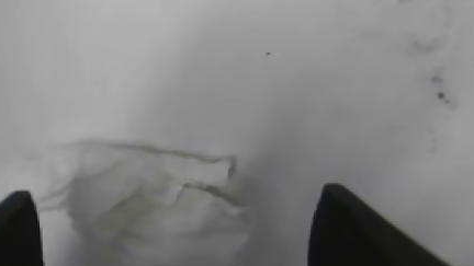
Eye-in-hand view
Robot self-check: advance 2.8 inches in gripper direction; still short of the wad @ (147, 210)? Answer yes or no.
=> No
